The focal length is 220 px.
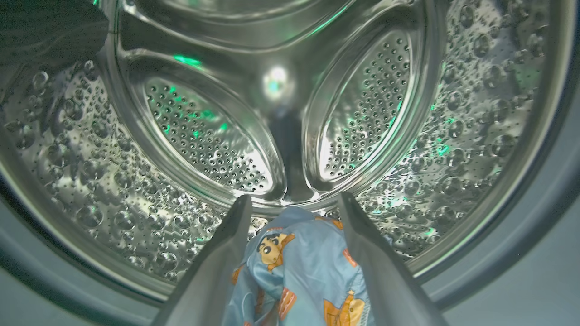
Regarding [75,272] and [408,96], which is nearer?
[75,272]

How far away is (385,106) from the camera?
362 millimetres

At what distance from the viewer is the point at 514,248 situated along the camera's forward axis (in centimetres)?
13.3

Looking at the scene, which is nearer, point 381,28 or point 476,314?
point 476,314

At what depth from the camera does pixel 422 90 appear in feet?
1.06

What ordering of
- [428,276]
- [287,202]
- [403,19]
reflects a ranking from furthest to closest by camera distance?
[287,202] > [403,19] > [428,276]

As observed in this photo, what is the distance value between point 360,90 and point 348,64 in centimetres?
4.6

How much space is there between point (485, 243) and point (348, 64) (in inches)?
11.22

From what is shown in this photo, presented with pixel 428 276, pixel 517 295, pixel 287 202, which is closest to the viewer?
pixel 517 295

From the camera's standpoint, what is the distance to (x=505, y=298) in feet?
0.41

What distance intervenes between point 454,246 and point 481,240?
0.02 meters

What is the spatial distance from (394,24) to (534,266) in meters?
0.32

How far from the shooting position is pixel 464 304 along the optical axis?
143 millimetres

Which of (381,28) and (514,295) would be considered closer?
(514,295)

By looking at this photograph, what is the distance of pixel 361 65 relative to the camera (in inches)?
13.25

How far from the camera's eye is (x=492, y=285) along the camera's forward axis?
0.445ft

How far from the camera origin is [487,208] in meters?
0.15

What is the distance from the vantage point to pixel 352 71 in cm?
33.9

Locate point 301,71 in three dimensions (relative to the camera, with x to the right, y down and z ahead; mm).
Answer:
(18, -149, 329)

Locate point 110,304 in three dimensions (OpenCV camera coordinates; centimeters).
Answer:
(-11.7, 8.7, 13.9)

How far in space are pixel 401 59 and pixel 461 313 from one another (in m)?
0.33

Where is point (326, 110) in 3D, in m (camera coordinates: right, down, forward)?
(0.061, -0.101, 0.362)

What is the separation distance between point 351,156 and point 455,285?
0.897 ft
